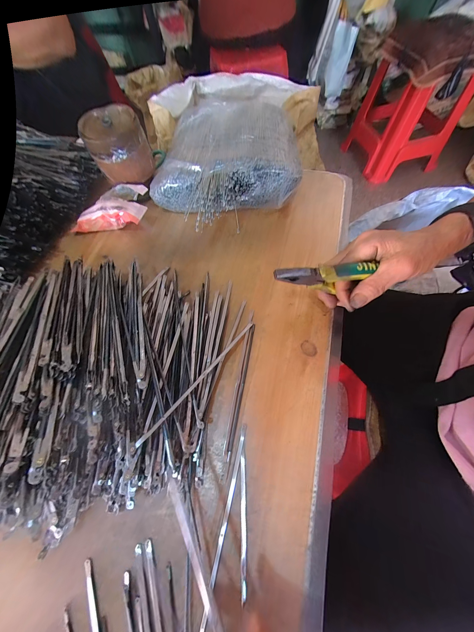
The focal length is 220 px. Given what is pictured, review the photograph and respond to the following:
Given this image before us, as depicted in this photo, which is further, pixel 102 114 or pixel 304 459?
pixel 102 114

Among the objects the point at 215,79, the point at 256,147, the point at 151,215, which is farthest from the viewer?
the point at 215,79

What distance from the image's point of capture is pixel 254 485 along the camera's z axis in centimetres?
22.2

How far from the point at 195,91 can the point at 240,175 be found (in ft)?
1.20

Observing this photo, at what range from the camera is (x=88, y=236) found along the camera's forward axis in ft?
1.27

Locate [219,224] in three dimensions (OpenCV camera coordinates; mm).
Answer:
(-29, -149, 364)

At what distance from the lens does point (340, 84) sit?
1.53m

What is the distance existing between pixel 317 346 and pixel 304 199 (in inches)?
10.00

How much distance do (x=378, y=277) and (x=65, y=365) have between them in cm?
30.3

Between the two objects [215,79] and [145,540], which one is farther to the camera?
[215,79]

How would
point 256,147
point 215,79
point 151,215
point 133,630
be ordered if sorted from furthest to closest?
point 215,79, point 151,215, point 256,147, point 133,630

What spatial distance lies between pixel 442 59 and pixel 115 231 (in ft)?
5.35

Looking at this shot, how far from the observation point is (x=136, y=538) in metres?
0.21

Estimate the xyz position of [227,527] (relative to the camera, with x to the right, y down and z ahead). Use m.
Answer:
(-0.009, 0.195, 0.207)

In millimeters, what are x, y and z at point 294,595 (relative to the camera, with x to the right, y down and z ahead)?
(48, 235, 188)

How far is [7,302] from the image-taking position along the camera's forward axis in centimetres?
24.7

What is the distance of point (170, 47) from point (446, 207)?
2.32m

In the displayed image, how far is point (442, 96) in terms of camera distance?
105.6 centimetres

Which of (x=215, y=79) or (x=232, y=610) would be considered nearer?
(x=232, y=610)

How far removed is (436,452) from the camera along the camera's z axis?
0.31 m

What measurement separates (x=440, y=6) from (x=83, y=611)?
9.138 feet

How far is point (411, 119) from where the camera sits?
1.19m

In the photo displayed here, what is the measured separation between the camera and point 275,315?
297 mm
